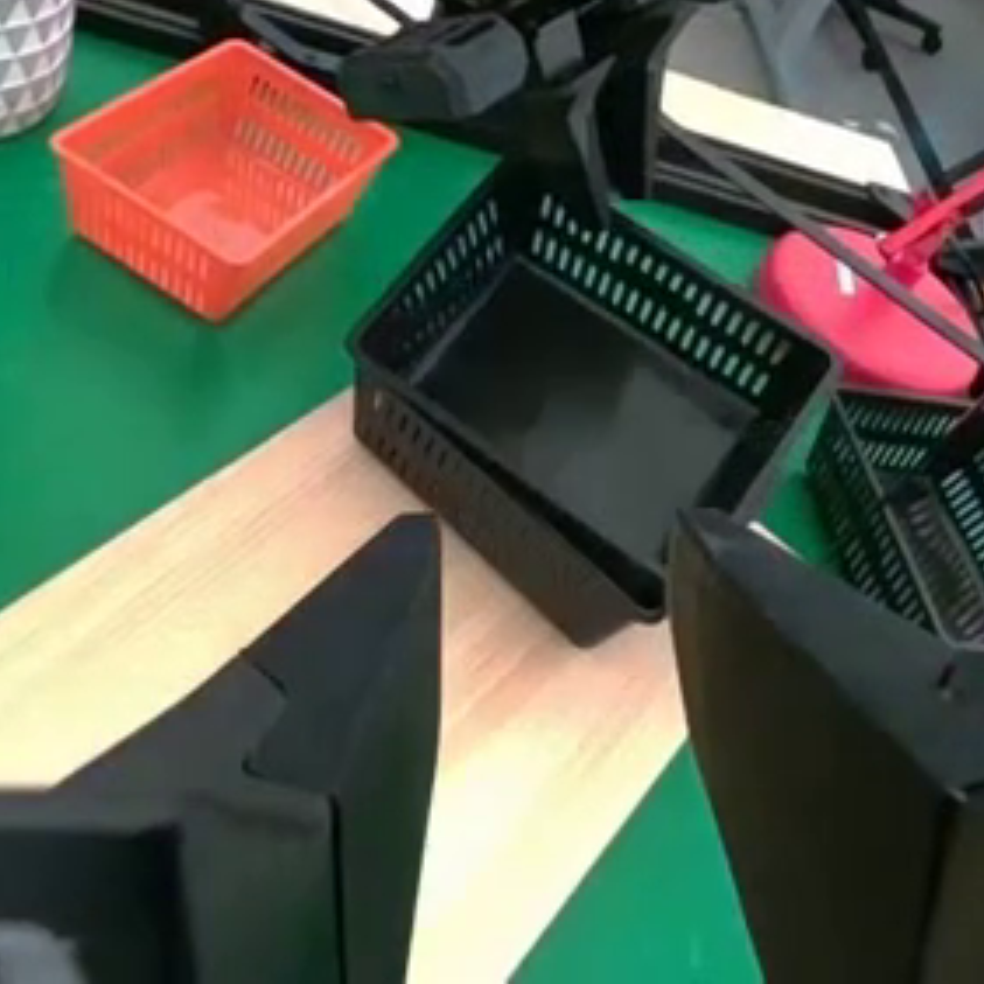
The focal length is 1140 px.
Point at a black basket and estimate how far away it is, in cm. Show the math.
Position in the image: (590, 393)
Edge pixels: (458, 531), (691, 264)
Size in pixels = sqrt((691 - 458)**2 + (531 - 264)**2) = 354 px
Real size ~ 14.7 cm
Distance = focal length * real size / size in pixels = 1140 * 14.7 / 354 = 47.3 cm
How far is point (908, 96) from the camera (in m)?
3.064
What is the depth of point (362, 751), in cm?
6.2
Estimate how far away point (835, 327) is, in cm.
66.9
